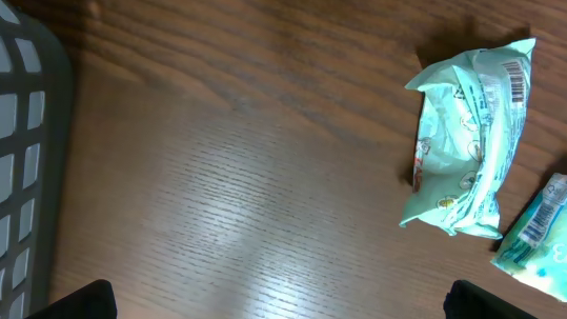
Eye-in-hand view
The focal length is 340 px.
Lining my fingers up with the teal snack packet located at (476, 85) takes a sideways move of 10.7 cm right.
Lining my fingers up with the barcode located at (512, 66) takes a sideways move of 13.3 cm right.
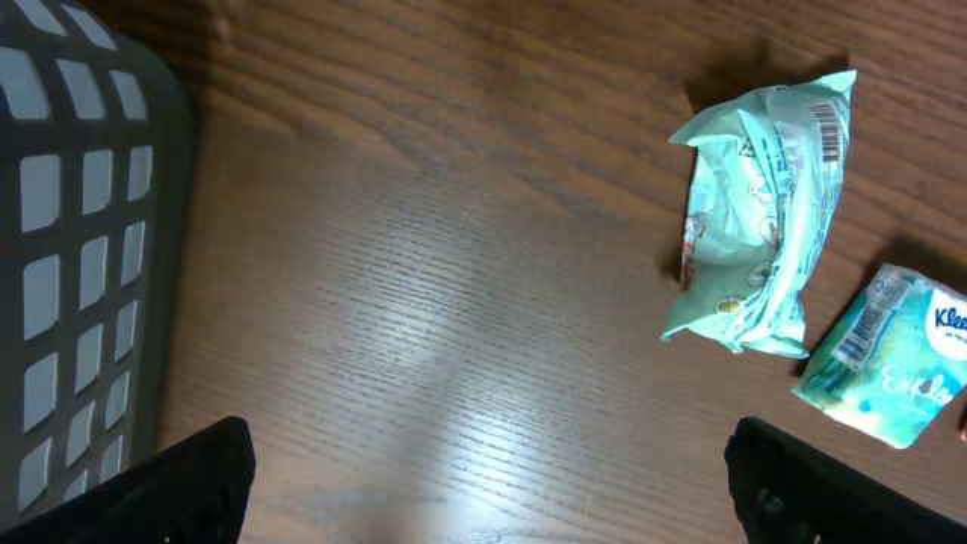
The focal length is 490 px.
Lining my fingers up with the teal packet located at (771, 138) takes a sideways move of 10.7 cm right.
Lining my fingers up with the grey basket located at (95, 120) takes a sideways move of 12.8 cm left.
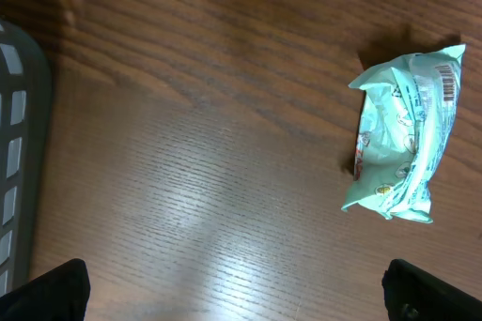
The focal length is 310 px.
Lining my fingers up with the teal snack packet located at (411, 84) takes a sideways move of 10.7 cm right.
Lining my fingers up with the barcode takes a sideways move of 13.3 cm right.
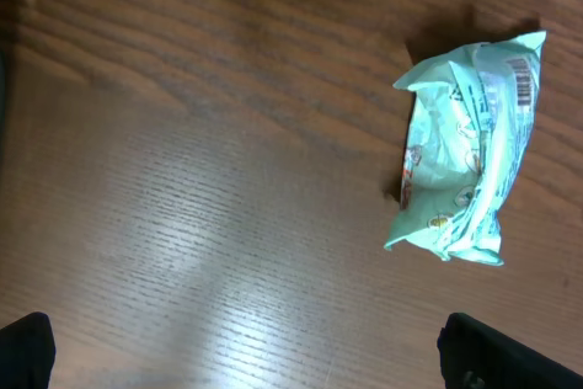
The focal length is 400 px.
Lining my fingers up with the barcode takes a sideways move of 13.3 cm right.
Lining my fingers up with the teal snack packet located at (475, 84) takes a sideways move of 10.7 cm right.
